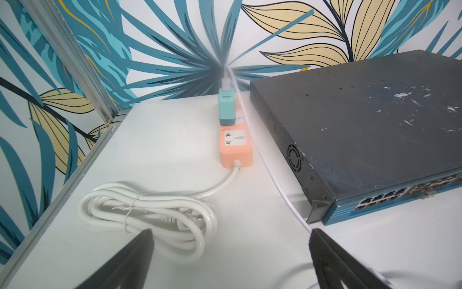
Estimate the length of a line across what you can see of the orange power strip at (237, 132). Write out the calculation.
True size ≈ 4.6 cm
Endpoints: (220, 134), (248, 131)
Size in pixels = √((248 - 220)² + (134 - 131)²) = 28 px
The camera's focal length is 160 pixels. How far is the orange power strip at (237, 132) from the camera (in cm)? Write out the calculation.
Distance = focal length × true size / size in pixels = 160 × 4.6 / 28 = 26.3 cm
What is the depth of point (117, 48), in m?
0.358
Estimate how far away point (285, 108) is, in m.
0.271
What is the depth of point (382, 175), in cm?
17.1
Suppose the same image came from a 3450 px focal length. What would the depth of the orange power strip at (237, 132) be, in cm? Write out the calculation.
Distance = focal length × true size / size in pixels = 3450 × 4.6 / 28 = 566.8 cm
